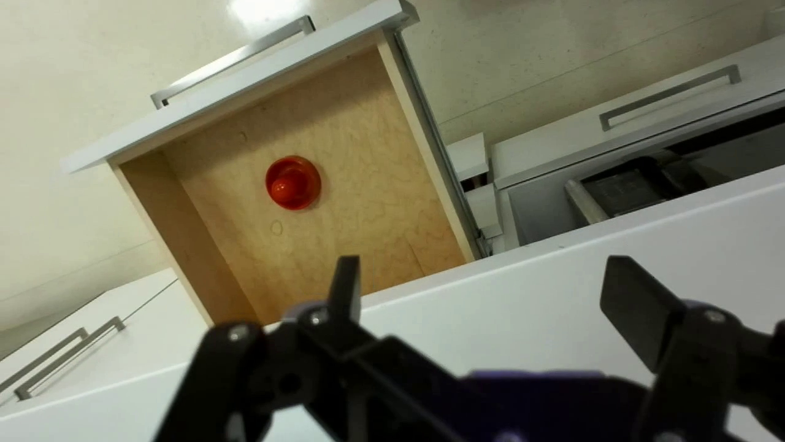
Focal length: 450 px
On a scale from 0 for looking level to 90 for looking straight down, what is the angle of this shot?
68 deg
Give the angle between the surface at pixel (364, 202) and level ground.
3 deg
